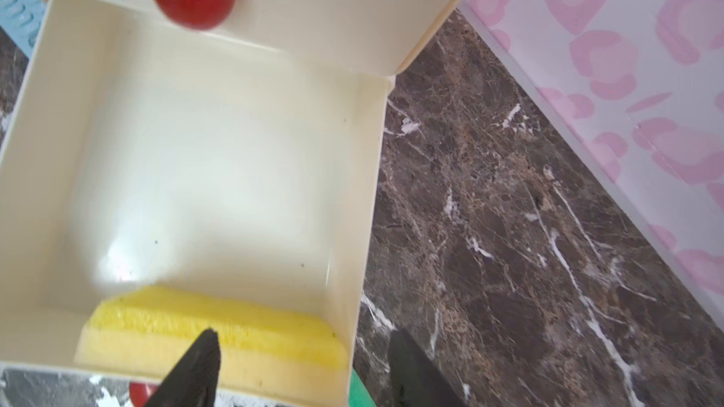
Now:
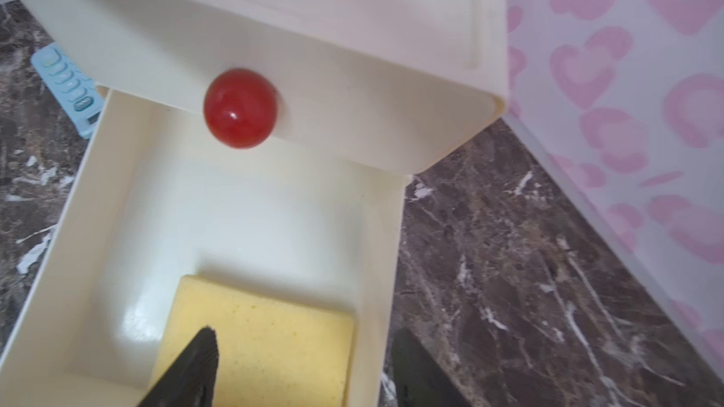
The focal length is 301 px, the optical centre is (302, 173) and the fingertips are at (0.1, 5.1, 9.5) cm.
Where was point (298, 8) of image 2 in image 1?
out of view
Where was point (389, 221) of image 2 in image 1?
[371, 131]
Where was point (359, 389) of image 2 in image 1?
[339, 311]
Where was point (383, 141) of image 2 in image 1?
[360, 20]
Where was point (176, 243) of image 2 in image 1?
[148, 178]
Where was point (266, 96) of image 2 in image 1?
out of view
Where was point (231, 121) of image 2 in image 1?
out of view
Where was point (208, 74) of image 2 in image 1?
out of view
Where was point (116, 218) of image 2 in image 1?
[79, 149]
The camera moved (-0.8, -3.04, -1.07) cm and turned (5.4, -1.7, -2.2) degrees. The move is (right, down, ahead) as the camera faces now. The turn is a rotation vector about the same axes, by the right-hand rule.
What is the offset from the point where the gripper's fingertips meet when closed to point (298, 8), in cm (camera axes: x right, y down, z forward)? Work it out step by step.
In image 1: out of view, so can't triangulate
Depth ≈ 11.1 cm
Right of the camera ≈ -0.2 cm
Down from the camera ≈ -5.7 cm
Offset = (right, down, depth) - fingertips = (-0.2, -5.7, 11.1) - (0.1, 5.1, 9.5) = (-0.3, -10.8, 1.6) cm
Is that point where the fingertips would close? no
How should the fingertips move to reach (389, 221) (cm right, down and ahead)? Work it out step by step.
In image 1: (371, 131)
Lens distortion: small, but non-square pixels can throw off triangulation
Depth ≈ 18.9 cm
Right of the camera ≈ 5.4 cm
Down from the camera ≈ 2.8 cm
Offset = (right, down, depth) - fingertips = (5.4, 2.8, 18.9) - (0.1, 5.1, 9.5) = (5.3, -2.3, 9.4) cm
Is that point where the fingertips would close? no
